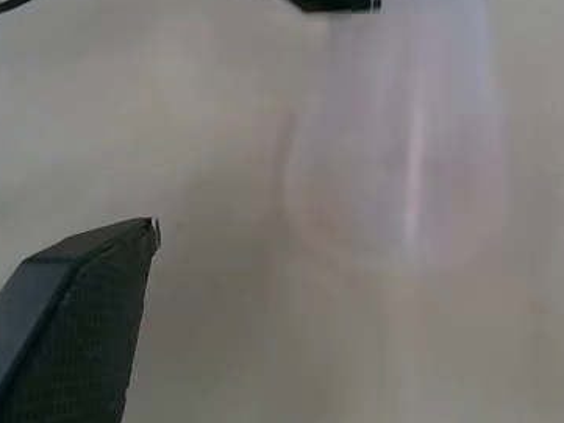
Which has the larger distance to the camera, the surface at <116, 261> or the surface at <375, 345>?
the surface at <375, 345>
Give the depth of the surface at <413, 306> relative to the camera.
25.9 cm
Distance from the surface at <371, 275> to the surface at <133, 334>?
19.2 cm
